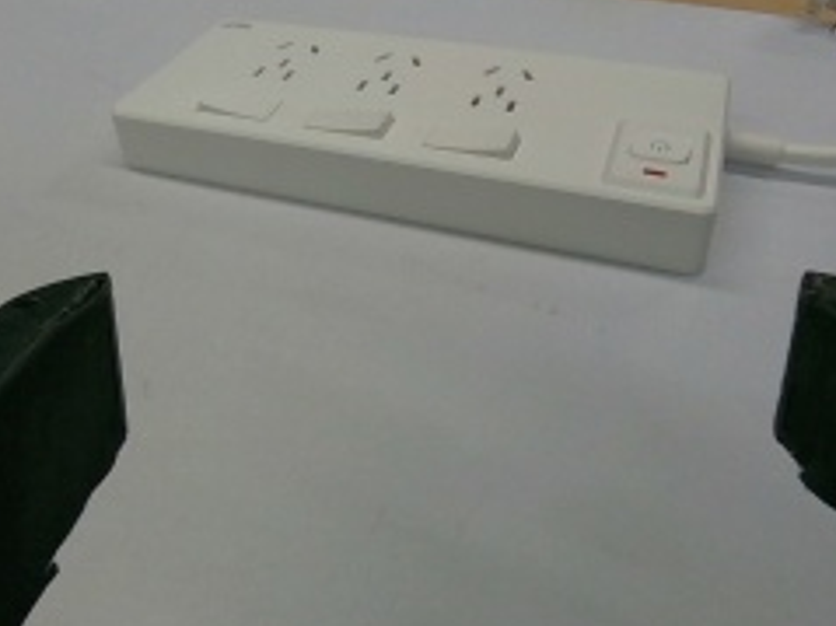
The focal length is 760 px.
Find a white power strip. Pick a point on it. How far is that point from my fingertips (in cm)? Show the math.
Where the fingertips would meet: pixel (443, 299), depth ≈ 11.2 cm
White power strip: pixel (550, 152), depth ≈ 24.3 cm
Ahead = object depth - fingertip depth = 24.3 - 11.2 = 13.1 cm
Right of the fingertips ≈ 4.5 cm
Down from the fingertips ≈ -3.9 cm
Distance = sqrt(ahead^2 + right^2 + down^2) = sqrt(13.1^2 + 4.5^2 + (-3.9)^2) = 14.4 cm
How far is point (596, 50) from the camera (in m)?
0.347
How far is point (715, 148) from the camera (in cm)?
23.8
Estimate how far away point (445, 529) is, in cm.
17.1
